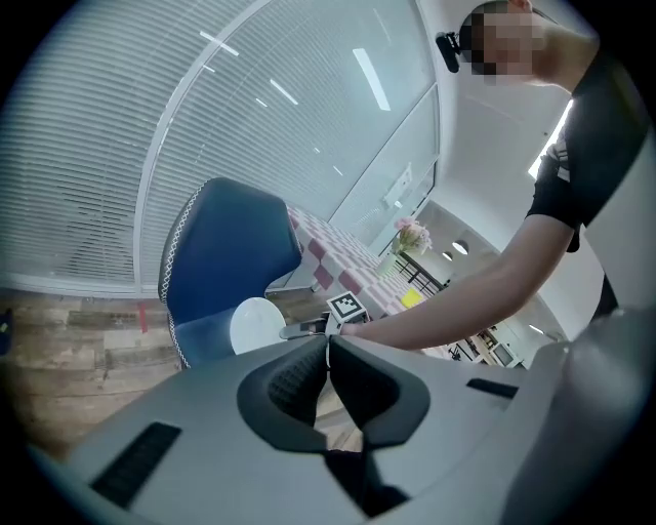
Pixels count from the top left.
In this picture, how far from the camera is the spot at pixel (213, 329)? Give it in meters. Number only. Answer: 0.38
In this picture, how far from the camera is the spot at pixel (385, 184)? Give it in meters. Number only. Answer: 1.37
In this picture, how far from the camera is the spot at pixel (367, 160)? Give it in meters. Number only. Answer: 1.02
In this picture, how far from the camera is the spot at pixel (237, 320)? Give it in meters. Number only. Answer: 0.28
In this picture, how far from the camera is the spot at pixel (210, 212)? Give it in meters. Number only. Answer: 0.26
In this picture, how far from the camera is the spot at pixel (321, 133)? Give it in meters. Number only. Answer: 0.68
